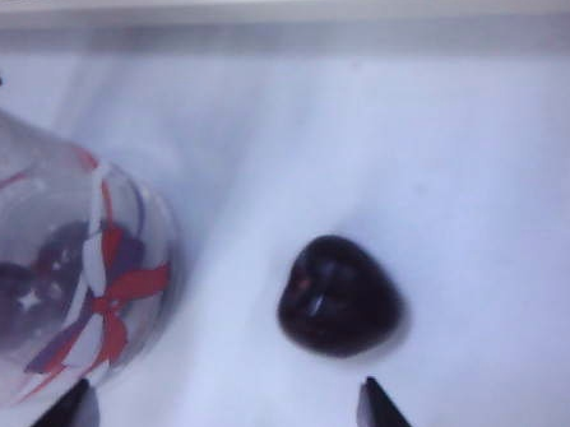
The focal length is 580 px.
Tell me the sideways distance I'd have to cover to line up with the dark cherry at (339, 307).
right by 0.9in
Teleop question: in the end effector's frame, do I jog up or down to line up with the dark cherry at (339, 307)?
down
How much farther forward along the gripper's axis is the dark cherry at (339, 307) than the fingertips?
~1.5in
